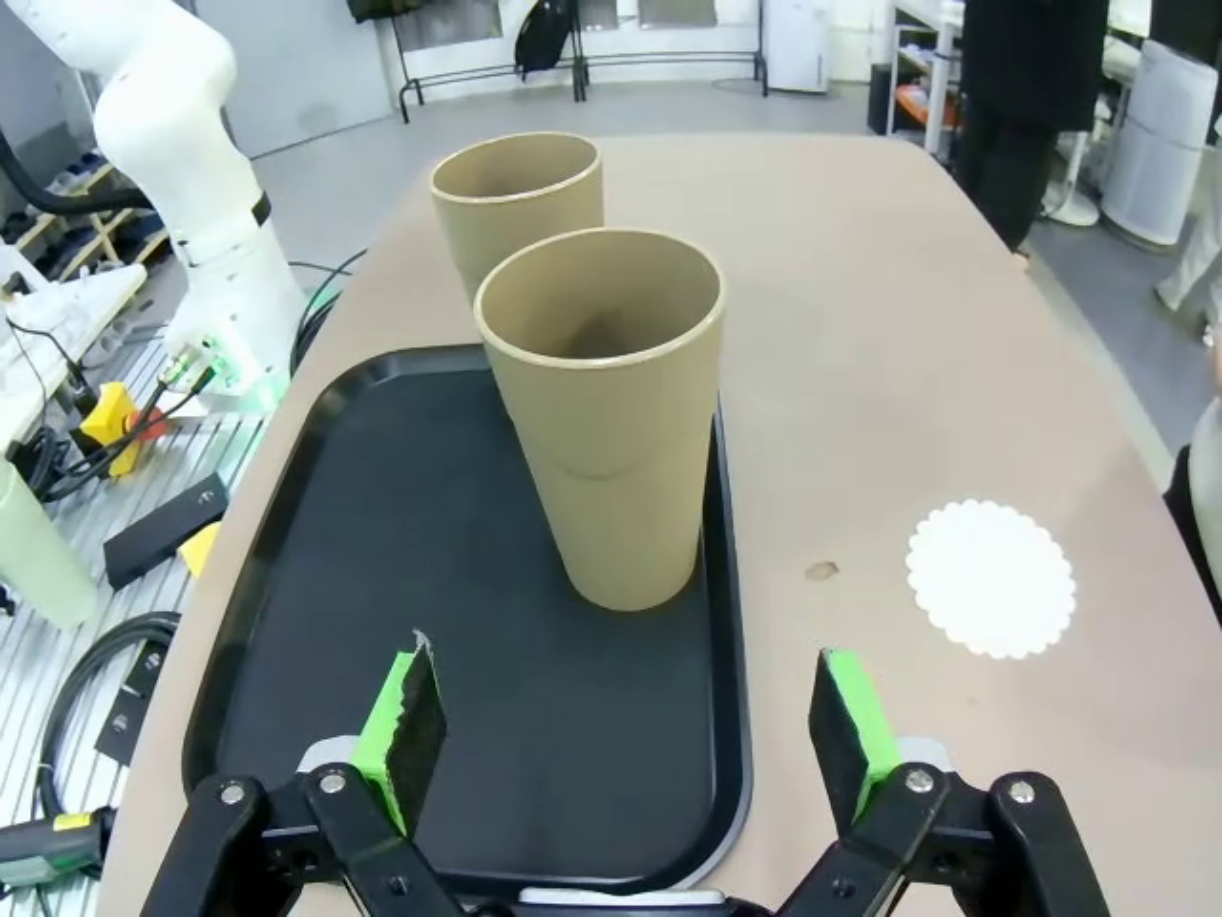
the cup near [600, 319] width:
71 mm
